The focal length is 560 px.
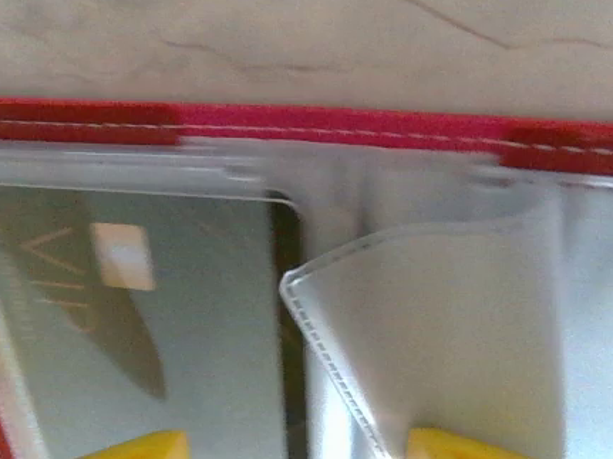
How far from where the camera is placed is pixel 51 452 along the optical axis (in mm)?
118

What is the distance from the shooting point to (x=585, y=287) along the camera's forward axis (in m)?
0.071

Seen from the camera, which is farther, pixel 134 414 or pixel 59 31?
pixel 134 414

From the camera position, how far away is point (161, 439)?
83mm

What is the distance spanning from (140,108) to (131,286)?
30mm

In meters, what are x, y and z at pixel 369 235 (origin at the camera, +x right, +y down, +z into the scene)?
(0.009, 0.001, 0.078)

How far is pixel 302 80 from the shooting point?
74 mm

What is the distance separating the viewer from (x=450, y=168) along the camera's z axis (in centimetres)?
7.1

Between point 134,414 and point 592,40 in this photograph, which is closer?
point 592,40

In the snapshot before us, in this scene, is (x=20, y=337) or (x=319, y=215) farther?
(x=20, y=337)

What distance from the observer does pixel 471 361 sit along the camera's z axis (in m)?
0.079

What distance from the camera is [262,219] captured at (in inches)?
3.21

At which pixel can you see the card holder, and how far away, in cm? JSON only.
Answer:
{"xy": [337, 121], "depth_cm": 7.3}

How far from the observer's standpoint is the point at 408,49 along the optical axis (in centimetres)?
6.9

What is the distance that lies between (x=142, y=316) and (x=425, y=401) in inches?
1.90

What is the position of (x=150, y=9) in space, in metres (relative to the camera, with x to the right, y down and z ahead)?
(-0.021, -0.029, 0.074)

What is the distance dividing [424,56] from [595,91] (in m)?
0.020

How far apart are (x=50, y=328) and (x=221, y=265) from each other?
0.039 meters
